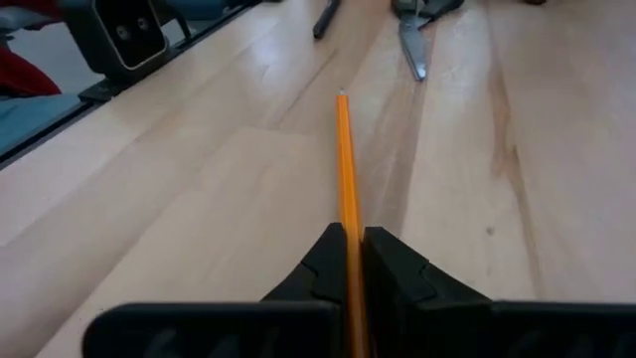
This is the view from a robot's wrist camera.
**Question:** What's the depth of the surface at column 129, row 172 in this frame? (in mm)
**Answer:** roughly 153 mm

**Question:** Which is the more faraway one, the surface at column 441, row 173 or the surface at column 236, row 35?
**Answer:** the surface at column 236, row 35

**Question:** What is the distance between the camera and the surface at column 512, row 140? (in mm)
**Answer:** roughly 163 mm

**Question:** Determine the distance from the surface at column 49, row 185 to the surface at column 486, row 209. (in mm)
**Answer:** roughly 194 mm

**Question:** How far away from the viewer does the surface at column 330, row 186 sit? (in mm)
**Answer:** roughly 143 mm

**Question:** what depth is the surface at column 486, row 209 at
(in mm)
**Answer:** roughly 131 mm

**Question:** Please determine how far apart the surface at column 441, row 173 and the surface at column 236, row 35 are. (in mm)
**Answer:** roughly 219 mm

